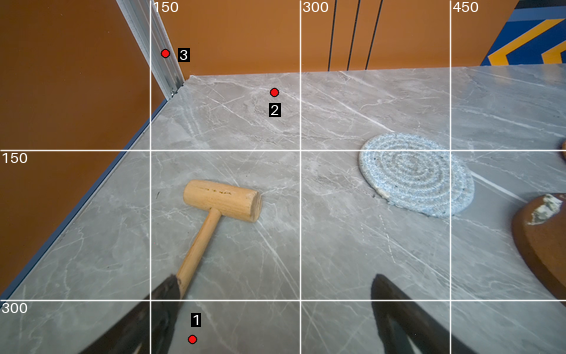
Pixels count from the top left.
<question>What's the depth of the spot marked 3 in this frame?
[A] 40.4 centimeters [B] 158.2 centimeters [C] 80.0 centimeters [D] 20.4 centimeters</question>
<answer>[A] 40.4 centimeters</answer>
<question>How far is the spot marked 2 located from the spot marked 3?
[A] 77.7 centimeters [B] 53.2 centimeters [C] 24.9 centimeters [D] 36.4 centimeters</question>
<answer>[C] 24.9 centimeters</answer>
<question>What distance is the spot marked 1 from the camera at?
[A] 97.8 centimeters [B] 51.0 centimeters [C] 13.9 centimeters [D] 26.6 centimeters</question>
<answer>[C] 13.9 centimeters</answer>
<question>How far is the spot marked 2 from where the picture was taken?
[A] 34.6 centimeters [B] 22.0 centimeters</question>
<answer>[A] 34.6 centimeters</answer>
